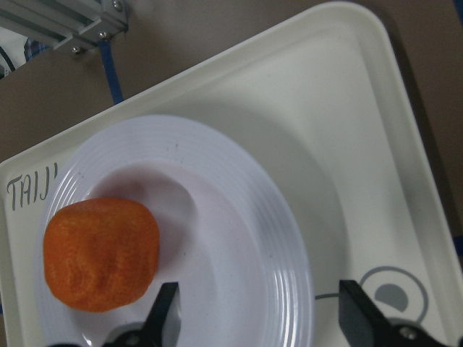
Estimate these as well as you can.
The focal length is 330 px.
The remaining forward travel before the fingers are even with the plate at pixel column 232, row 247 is 6.9 centimetres.
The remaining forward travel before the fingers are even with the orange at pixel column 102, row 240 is 4.9 centimetres.
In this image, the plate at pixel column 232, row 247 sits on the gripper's left.
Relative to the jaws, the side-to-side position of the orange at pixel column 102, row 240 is 9.3 centimetres left.
